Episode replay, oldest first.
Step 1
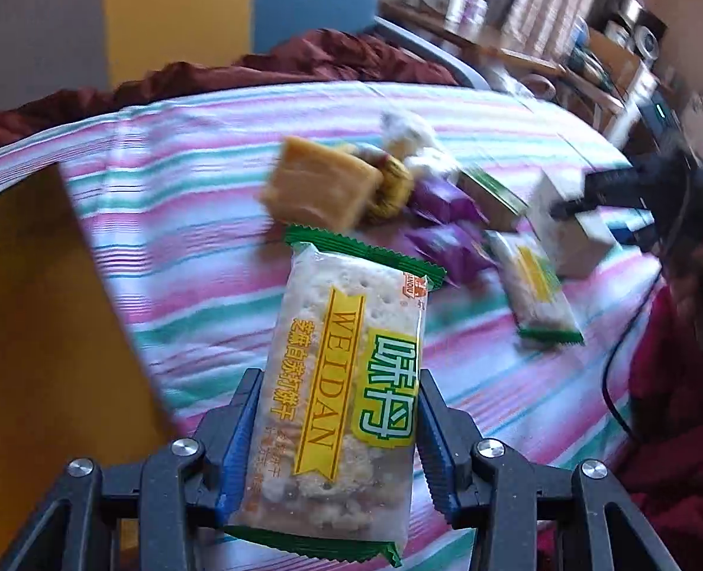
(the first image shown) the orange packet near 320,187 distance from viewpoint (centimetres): 24
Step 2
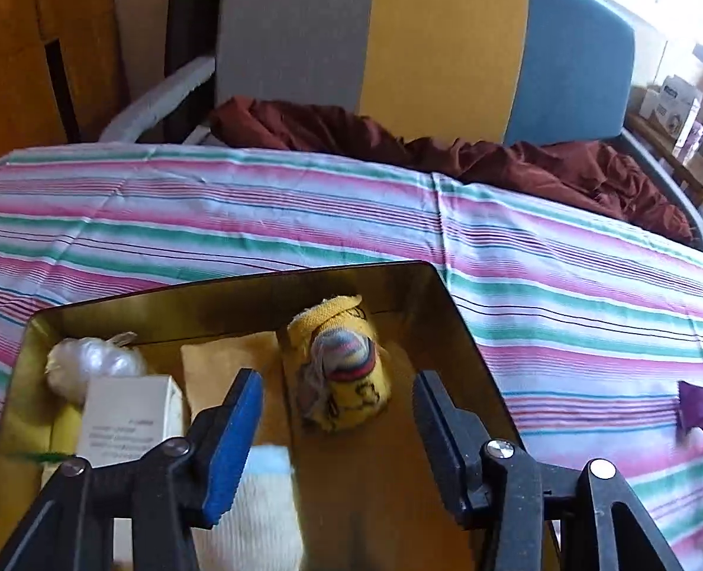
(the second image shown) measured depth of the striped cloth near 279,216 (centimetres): 32
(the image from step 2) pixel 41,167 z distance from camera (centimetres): 37
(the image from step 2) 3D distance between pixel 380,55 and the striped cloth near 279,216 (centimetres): 64
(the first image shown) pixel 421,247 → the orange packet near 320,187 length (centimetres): 8
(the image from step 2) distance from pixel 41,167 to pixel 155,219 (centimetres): 30
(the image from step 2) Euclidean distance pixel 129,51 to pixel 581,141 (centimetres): 139
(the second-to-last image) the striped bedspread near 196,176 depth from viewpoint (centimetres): 29
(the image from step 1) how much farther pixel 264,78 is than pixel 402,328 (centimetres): 32
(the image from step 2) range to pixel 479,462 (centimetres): 7
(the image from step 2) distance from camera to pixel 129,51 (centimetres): 91
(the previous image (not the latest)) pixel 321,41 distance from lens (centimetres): 57
